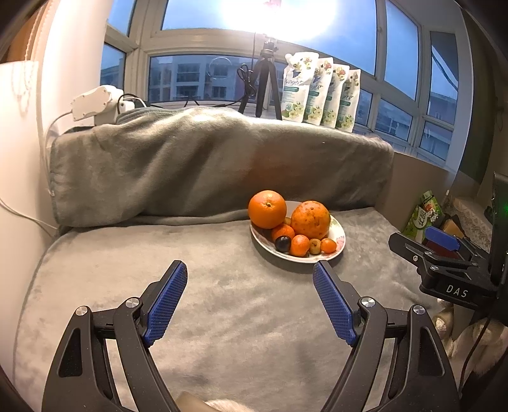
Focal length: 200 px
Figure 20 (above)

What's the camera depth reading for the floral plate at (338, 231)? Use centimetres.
34.6
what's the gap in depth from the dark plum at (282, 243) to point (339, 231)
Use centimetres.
4.6
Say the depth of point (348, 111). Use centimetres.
51.1
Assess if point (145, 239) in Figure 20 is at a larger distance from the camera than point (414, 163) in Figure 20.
No
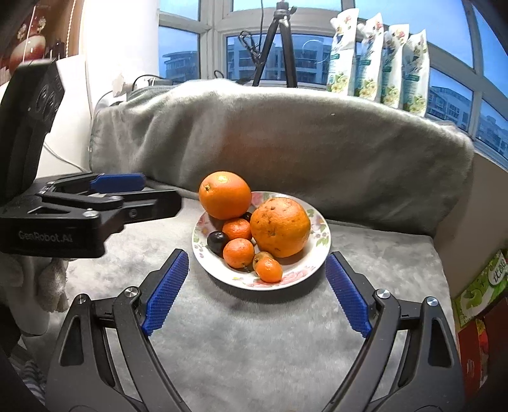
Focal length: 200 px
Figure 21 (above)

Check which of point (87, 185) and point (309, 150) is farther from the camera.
point (309, 150)
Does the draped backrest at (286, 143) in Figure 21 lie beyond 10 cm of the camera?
Yes
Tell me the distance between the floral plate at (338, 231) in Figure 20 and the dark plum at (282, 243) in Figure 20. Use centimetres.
12.7
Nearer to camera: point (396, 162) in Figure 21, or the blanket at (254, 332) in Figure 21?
blanket at (254, 332) in Figure 21
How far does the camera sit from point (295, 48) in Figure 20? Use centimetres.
82.1
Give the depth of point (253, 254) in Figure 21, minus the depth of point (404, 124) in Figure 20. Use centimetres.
-106.4
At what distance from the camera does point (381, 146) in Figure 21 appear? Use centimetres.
22.1
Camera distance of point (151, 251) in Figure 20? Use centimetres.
29.4
